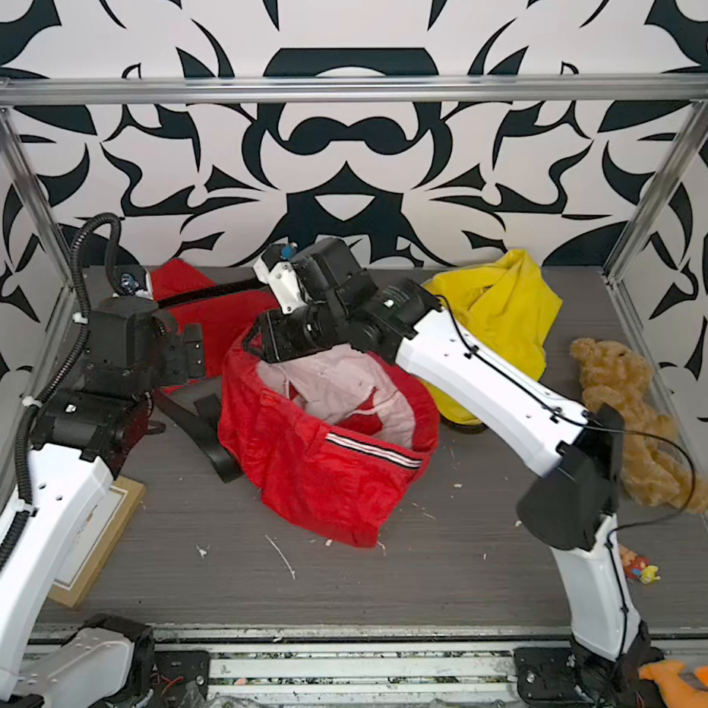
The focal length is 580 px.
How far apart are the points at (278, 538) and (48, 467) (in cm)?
47.5
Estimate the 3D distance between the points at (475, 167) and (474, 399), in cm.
67.2
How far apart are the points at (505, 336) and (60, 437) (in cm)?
79.2
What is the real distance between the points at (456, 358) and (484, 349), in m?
0.029
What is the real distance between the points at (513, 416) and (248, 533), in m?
0.514
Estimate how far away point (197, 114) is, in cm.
99.2
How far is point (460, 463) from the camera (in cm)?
95.3
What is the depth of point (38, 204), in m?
1.099
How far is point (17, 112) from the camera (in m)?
0.984
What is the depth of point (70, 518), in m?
0.468
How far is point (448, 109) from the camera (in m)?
0.993
